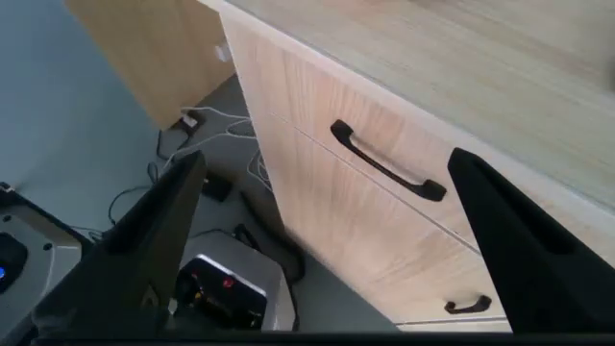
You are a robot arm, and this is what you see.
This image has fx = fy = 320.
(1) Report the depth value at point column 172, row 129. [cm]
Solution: 141.1 cm
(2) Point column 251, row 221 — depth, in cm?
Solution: 124.1 cm
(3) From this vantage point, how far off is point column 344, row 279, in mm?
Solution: 1128 mm
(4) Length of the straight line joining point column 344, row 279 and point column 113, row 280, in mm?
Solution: 1129 mm
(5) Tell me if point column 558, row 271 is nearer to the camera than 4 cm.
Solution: no
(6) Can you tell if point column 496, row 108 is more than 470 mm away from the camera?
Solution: no
